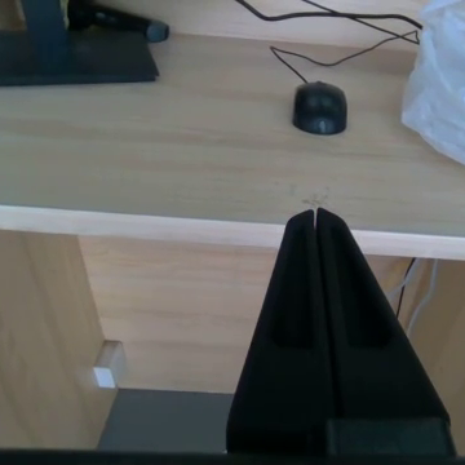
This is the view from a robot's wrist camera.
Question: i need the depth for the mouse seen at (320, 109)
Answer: 0.403 meters

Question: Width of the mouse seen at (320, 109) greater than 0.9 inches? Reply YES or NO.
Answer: YES

